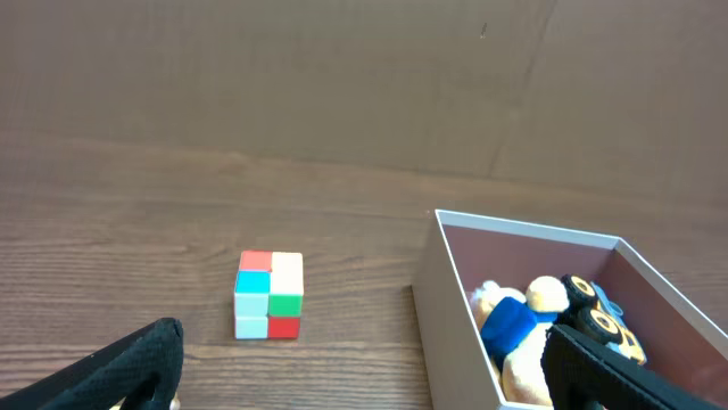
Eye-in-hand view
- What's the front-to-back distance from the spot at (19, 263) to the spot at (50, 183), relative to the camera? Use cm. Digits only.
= 10.8
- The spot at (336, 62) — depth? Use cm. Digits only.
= 54.0
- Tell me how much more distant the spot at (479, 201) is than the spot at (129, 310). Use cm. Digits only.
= 29.7
